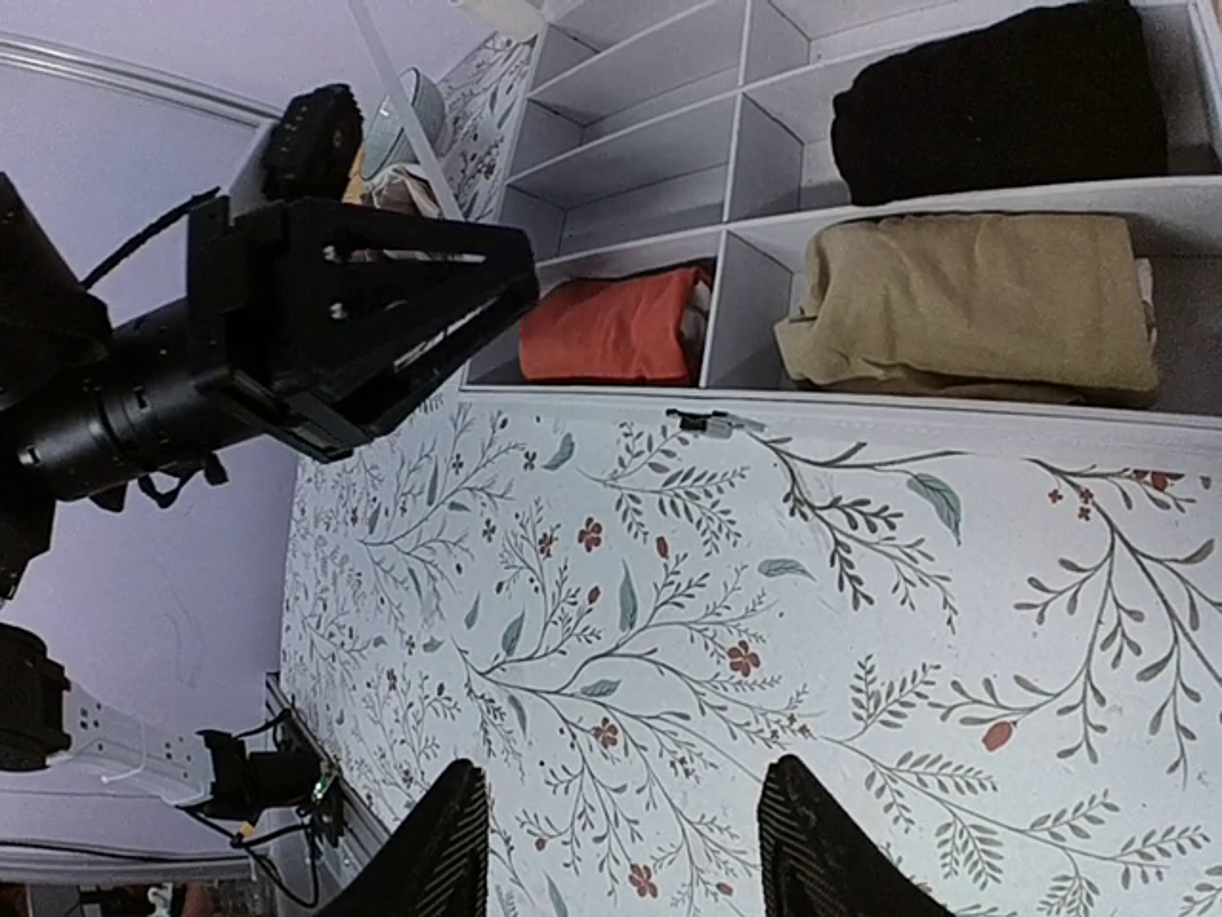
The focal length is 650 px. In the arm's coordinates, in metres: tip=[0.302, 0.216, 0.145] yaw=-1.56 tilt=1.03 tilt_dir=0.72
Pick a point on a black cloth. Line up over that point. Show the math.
Black cloth: pixel (1041, 96)
Spot straight below the gripper: (933, 688)
Gap right in the image ~ 0.081 m
Gap up in the image ~ 0.142 m
Image right, in the arm's axes = (cos(yaw), sin(yaw)) = (cos(-1.56), sin(-1.56)) = (0.011, -1.000)
Image up, in the arm's axes = (-sin(yaw), cos(yaw)) = (1.000, 0.011)
Move = gap right * image right + gap up * image up = 0.081 * (0.011, -1.000) + 0.142 * (1.000, 0.011) = (0.143, -0.079) m
Goal = tip + move = (0.302, 0.216) + (0.143, -0.079) = (0.445, 0.137) m
Length of the move = sqrt(0.143**2 + (-0.079)**2) = 0.163 m
Lined up before the move (within 0.02 m)? 0.163 >= 0.02, so no
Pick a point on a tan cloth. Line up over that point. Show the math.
Tan cloth: pixel (957, 306)
Spot straight below the gripper: (933, 688)
Gap right in the image ~ 0.039 m
Gap up in the image ~ 0.098 m
Image right, in the arm's axes = (cos(yaw), sin(yaw)) = (cos(-1.56), sin(-1.56)) = (0.011, -1.000)
Image up, in the arm's axes = (-sin(yaw), cos(yaw)) = (1.000, 0.011)
Move = gap right * image right + gap up * image up = 0.039 * (0.011, -1.000) + 0.098 * (1.000, 0.011) = (0.098, -0.038) m
Goal = tip + move = (0.302, 0.216) + (0.098, -0.038) = (0.400, 0.178) m
Length of the move = sqrt(0.098**2 + (-0.038)**2) = 0.105 m
Lined up before the move (within 0.02 m)? 0.105 >= 0.02, so no
